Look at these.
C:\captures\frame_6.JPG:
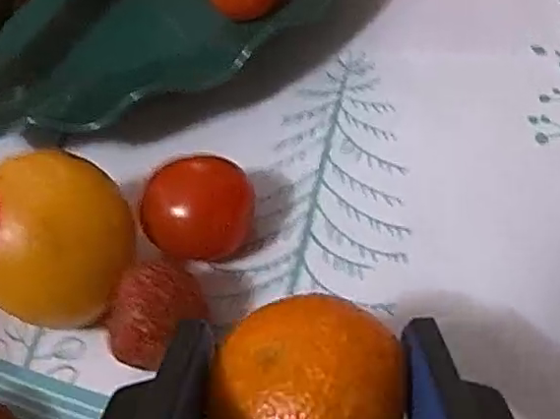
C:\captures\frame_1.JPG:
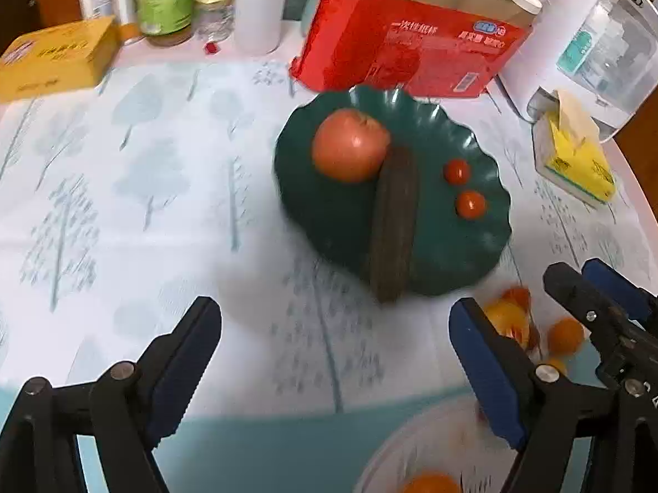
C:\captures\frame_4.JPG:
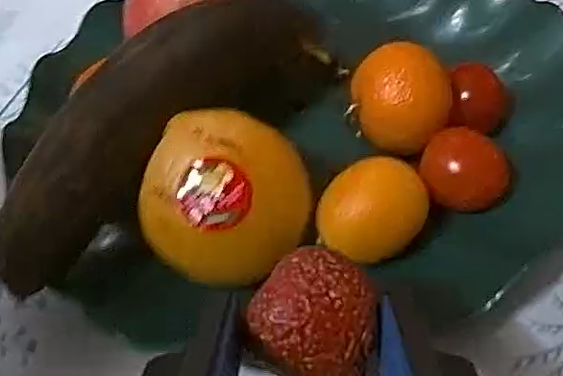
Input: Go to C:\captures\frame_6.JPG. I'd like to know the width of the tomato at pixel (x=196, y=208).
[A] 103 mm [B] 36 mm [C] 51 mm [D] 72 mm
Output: B
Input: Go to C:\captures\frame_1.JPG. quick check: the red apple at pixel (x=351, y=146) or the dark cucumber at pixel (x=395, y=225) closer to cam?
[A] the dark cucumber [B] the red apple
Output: A
